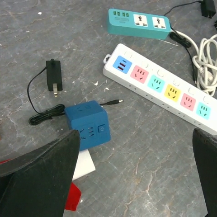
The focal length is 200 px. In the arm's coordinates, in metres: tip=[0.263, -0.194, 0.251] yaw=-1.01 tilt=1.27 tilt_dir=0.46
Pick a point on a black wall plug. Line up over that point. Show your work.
Black wall plug: pixel (53, 75)
Going straight down, the gripper lands at: (98, 165)
Gap right in the picture ≈ -0.097 m
Gap up in the picture ≈ 0.153 m
Picture right, in the arm's axes = (cos(yaw), sin(yaw)) = (cos(-1.01), sin(-1.01)) = (0.532, -0.847)
Picture up, in the arm's axes = (-sin(yaw), cos(yaw)) = (0.847, 0.532)
Move = gap right × picture right + gap up × picture up = -0.097 × (0.532, -0.847) + 0.153 × (0.847, 0.532) = (0.078, 0.164) m
Target = tip + move = (0.263, -0.194) + (0.078, 0.164) = (0.341, -0.030) m
Length of the move = √(0.078² + 0.164²) = 0.182 m
Lined up before moving (within 0.02 m)? 0.182 ≥ 0.02, so no
